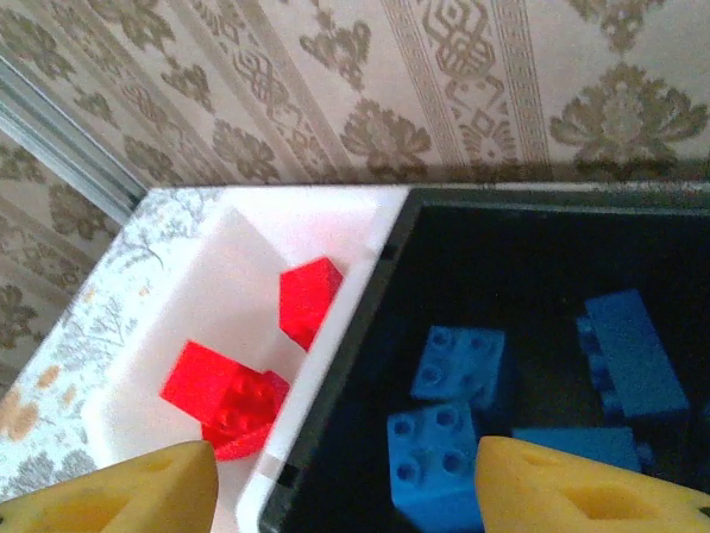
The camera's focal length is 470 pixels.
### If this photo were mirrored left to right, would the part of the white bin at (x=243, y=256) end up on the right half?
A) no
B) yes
B

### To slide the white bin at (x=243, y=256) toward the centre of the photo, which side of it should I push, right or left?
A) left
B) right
A

